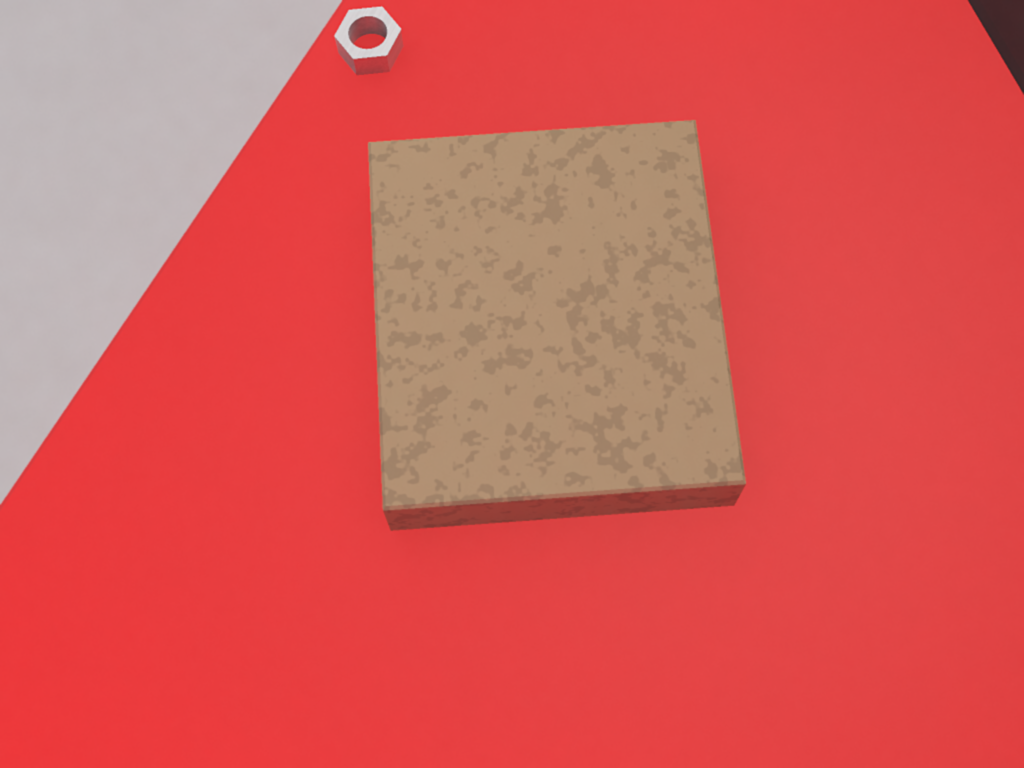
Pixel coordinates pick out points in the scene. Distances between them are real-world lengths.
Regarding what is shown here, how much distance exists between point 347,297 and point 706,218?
95 millimetres

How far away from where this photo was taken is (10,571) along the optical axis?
330 millimetres

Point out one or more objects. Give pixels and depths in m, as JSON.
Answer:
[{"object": "nut", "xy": [365, 26], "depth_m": 0.380}]

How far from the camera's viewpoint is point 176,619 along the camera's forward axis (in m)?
0.33

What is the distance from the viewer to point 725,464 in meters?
0.32

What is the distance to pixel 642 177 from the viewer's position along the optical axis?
1.126 ft

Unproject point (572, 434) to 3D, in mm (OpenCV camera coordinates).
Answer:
(14, 12, 319)

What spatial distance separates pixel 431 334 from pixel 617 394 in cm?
4.8

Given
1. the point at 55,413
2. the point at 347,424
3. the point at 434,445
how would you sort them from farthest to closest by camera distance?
the point at 55,413 → the point at 347,424 → the point at 434,445

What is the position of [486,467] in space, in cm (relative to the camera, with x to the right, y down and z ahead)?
(-0.6, 2.0, 31.7)

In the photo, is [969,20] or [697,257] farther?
[969,20]

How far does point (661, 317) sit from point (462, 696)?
0.10 metres

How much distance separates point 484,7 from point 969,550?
0.653 feet

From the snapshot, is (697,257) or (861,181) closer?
(697,257)

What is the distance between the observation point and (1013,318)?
1.152ft

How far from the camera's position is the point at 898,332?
0.35 metres

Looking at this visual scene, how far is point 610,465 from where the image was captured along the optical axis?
31.7 centimetres

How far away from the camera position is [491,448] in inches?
12.53
